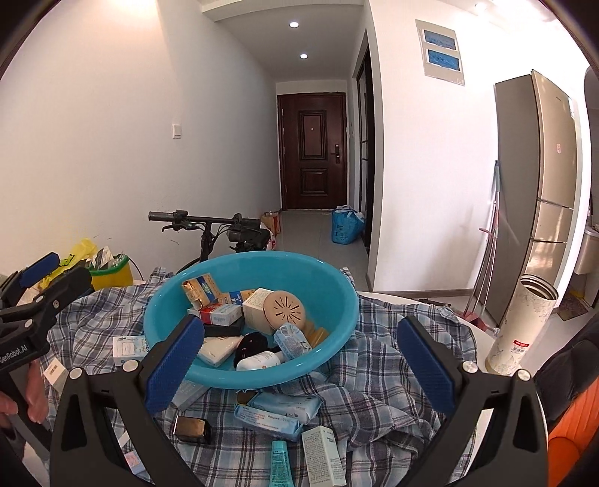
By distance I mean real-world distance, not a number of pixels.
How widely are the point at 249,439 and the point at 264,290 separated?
0.904ft

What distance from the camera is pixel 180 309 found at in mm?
383

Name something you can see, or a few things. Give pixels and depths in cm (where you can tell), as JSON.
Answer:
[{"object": "white box", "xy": [324, 455]}, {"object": "beige round case", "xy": [283, 309], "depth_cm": 38.0}, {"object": "plaid cloth", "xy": [374, 367], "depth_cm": 30.0}, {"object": "blue plastic basin", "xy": [337, 300], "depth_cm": 36.9}, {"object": "tall white cylinder", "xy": [522, 326]}, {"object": "teal tube", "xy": [281, 465]}]

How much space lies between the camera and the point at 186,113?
1.21 metres

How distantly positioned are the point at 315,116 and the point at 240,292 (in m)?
3.97

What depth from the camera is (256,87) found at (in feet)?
8.06

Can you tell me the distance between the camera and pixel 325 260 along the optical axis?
2.36m

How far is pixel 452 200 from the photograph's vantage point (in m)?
1.32

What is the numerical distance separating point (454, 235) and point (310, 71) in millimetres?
3283

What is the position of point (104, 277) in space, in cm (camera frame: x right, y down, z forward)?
(-52.6, 7.4, 45.5)

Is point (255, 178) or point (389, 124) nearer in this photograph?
point (389, 124)

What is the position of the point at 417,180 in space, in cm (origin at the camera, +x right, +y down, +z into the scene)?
(77.8, -46.1, 131.8)

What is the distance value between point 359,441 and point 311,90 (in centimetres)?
441.8

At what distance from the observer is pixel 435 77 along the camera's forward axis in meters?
0.99

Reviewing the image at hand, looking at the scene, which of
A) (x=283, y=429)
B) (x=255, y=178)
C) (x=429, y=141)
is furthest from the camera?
(x=255, y=178)

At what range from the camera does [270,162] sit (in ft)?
11.17

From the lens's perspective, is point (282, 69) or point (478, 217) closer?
point (478, 217)

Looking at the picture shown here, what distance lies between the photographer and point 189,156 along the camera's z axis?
1353mm
